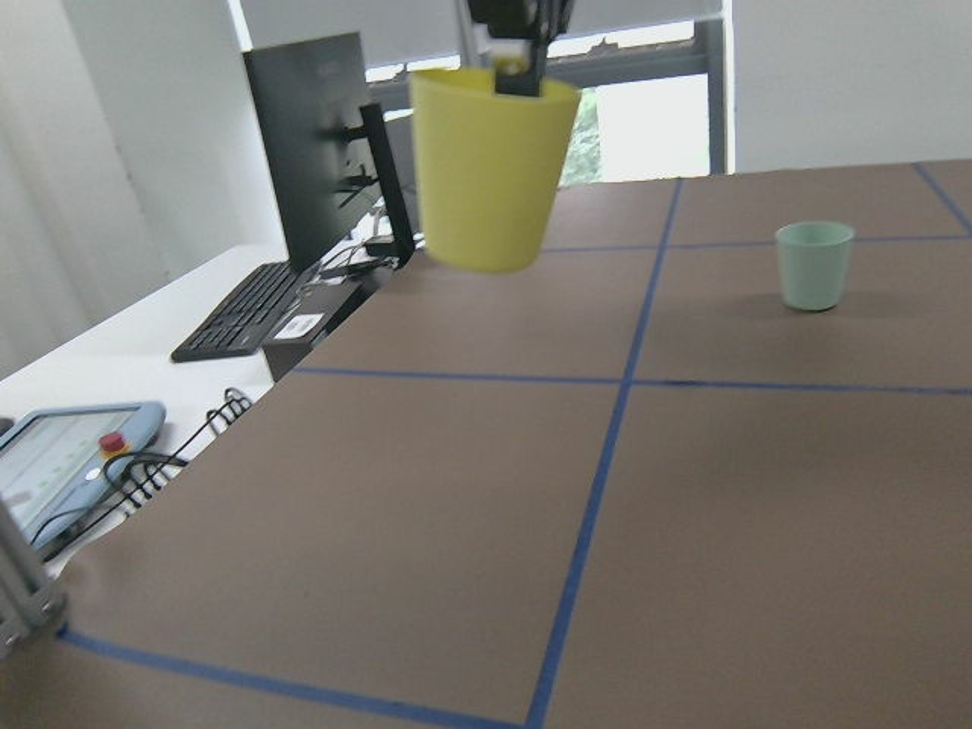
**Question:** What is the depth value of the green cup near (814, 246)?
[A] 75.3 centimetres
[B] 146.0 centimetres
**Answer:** A

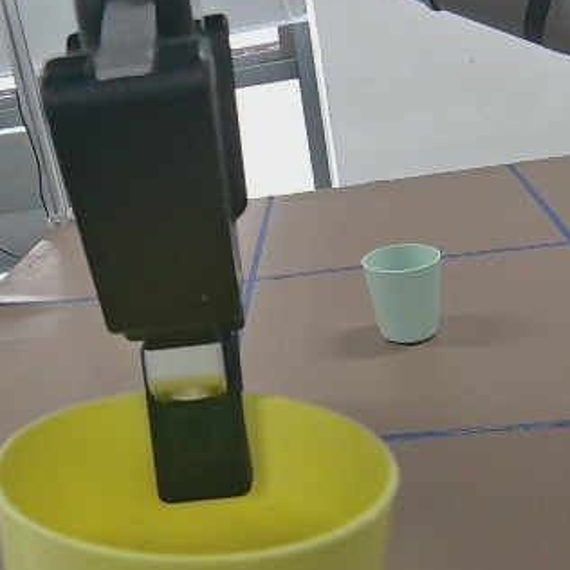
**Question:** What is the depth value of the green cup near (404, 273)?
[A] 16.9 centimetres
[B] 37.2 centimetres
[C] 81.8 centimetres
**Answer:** C

